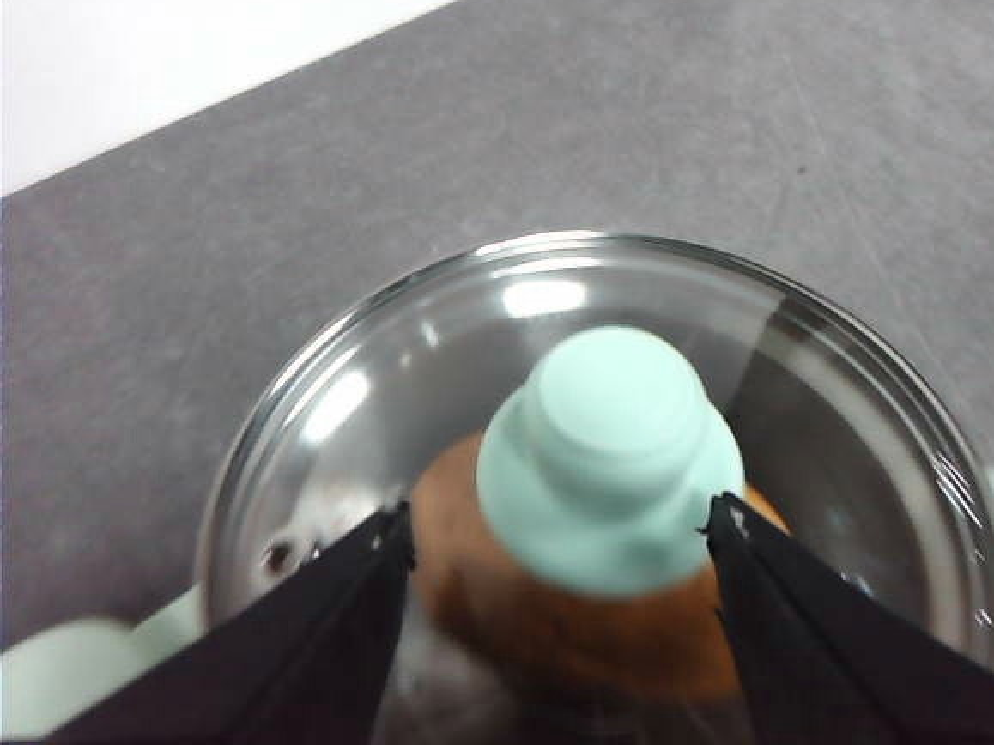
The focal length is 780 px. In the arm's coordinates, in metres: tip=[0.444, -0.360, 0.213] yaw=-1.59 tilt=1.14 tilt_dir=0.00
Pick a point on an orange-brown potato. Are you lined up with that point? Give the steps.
Orange-brown potato: at (575, 632)
Spot straight below the gripper: (572, 565)
Offset right in the picture ≈ 0.000 m
Offset up in the picture ≈ -0.002 m
Picture right, in the arm's axes = (cos(yaw), sin(yaw)) = (cos(-1.59), sin(-1.59)) = (-0.019, -1.000)
Picture up, in the arm's axes = (-sin(yaw), cos(yaw)) = (1.000, -0.019)
Move = offset right * picture right + offset up * picture up = 0.000 * (-0.019, -1.000) + (-0.002) * (1.000, -0.019) = (-0.002, 0.000) m
New position = tip + move = (0.444, -0.360) + (-0.002, 0.000) = (0.442, -0.360) m
Length of the move = sqrt((-0.002)^2 + 0.000^2) = 0.002 m
Lined up (within 0.02 m)? 0.002 < 0.02, so yes
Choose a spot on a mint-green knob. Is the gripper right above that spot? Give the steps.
Mint-green knob: at (601, 455)
Spot straight below the gripper: (572, 565)
Offset right in the picture ≈ 0.006 m
Offset up in the picture ≈ 0.008 m
Picture right, in the arm's axes = (cos(yaw), sin(yaw)) = (cos(-1.59), sin(-1.59)) = (-0.019, -1.000)
Picture up, in the arm's axes = (-sin(yaw), cos(yaw)) = (1.000, -0.019)
Move = offset right * picture right + offset up * picture up = 0.006 * (-0.019, -1.000) + 0.008 * (1.000, -0.019) = (0.008, -0.006) m
New position = tip + move = (0.444, -0.360) + (0.008, -0.006) = (0.452, -0.366) m
Length of the move = sqrt(0.008^2 + (-0.006)^2) = 0.010 m
Lined up (within 0.02 m)? 0.010 < 0.02, so yes
